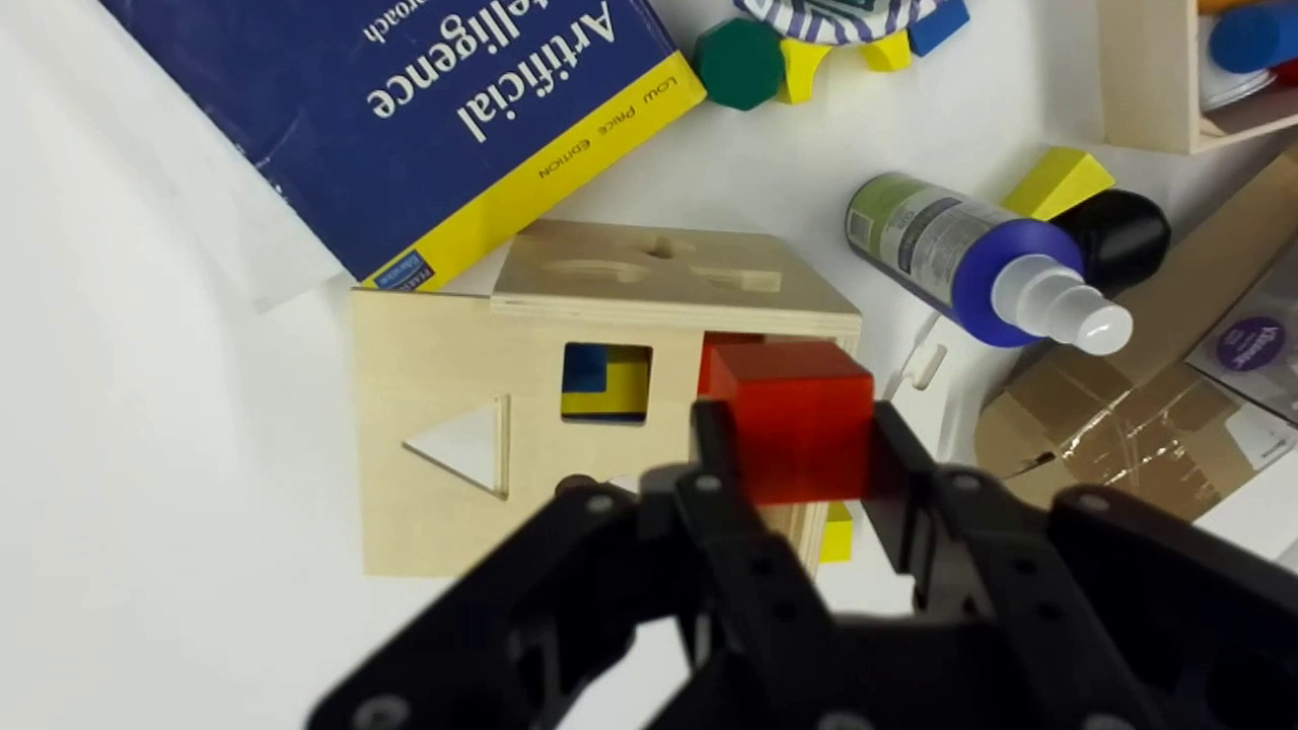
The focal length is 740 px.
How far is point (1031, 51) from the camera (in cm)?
39.0
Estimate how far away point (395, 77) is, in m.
0.32
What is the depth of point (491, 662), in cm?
8.7
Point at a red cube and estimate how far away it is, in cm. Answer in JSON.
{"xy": [805, 436], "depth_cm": 15.7}
